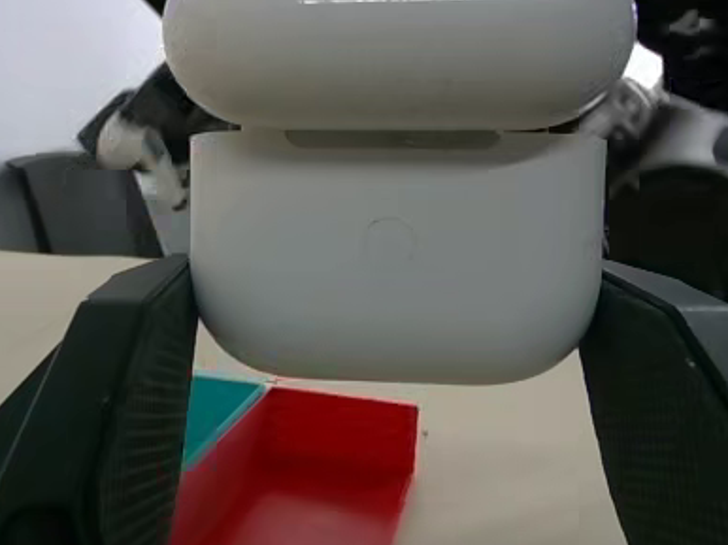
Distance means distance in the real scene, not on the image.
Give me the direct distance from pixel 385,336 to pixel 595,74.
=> 1.5 in
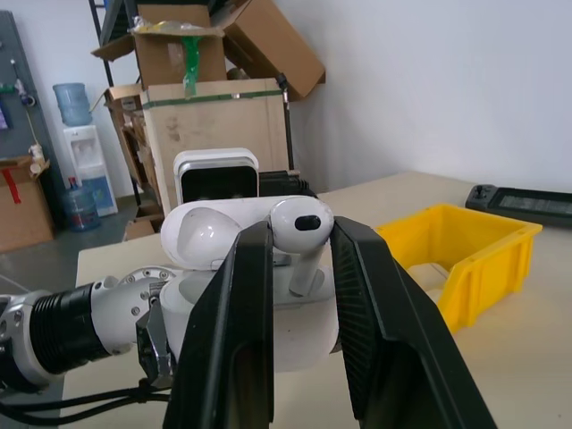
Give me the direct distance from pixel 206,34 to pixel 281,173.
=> 35.2 in
